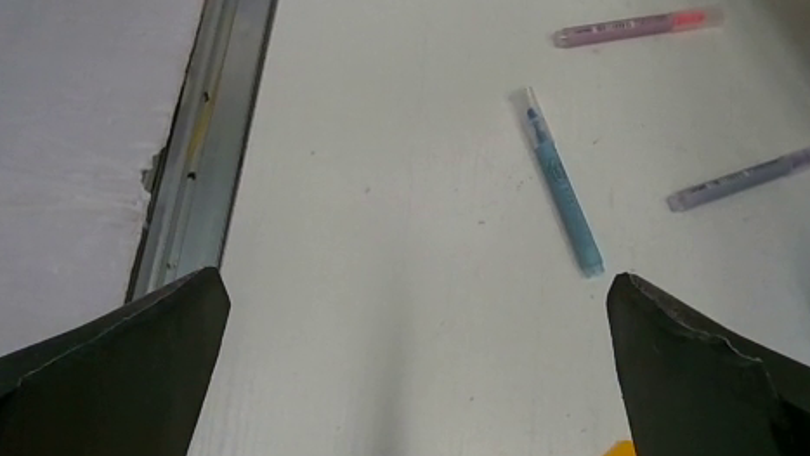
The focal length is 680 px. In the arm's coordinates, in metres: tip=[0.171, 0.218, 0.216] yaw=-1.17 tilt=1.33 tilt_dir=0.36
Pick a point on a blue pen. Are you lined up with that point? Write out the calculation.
Blue pen: pixel (569, 208)
Going straight down, the gripper lands at: (368, 421)
Error right in the picture ≈ 0.107 m
Error up in the picture ≈ 0.117 m
Picture right, in the arm's axes = (cos(yaw), sin(yaw)) = (cos(-1.17), sin(-1.17)) = (0.390, -0.921)
Picture up, in the arm's axes = (-sin(yaw), cos(yaw)) = (0.921, 0.390)
Move = error right · picture right + error up · picture up = 0.107 · (0.390, -0.921) + 0.117 · (0.921, 0.390) = (0.149, -0.053) m
Goal = tip + move = (0.171, 0.218) + (0.149, -0.053) = (0.320, 0.165) m
Length of the move = √(0.149² + (-0.053)²) = 0.158 m
Lined up (within 0.02 m)? 0.158 ≥ 0.02, so no
